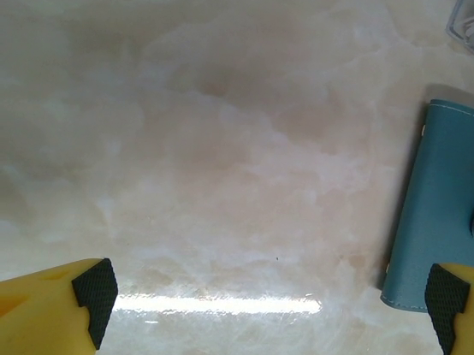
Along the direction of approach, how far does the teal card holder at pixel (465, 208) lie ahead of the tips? approx. 2.9 inches
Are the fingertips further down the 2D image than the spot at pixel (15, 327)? no
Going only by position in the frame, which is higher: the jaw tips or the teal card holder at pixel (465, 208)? the teal card holder at pixel (465, 208)
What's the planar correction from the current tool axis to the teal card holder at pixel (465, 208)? right: 3.9 inches; down: 1.1 inches
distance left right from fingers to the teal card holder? right: 3.9 inches
